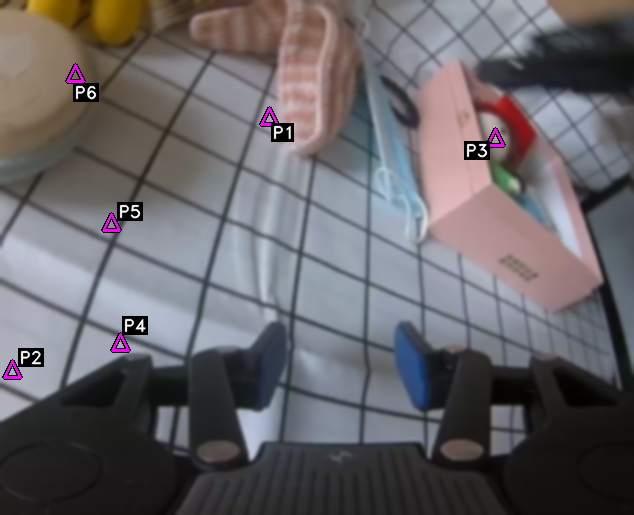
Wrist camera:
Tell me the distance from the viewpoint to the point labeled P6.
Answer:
15.1 cm
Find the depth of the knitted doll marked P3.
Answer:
33.7 cm
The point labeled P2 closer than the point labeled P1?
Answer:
yep
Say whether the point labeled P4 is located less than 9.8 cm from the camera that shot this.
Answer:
nope
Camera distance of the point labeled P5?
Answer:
18.5 cm
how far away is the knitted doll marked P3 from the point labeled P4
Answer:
33.3 cm
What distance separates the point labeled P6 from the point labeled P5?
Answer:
7.4 cm
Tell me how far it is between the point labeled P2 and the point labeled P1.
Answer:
22.9 cm
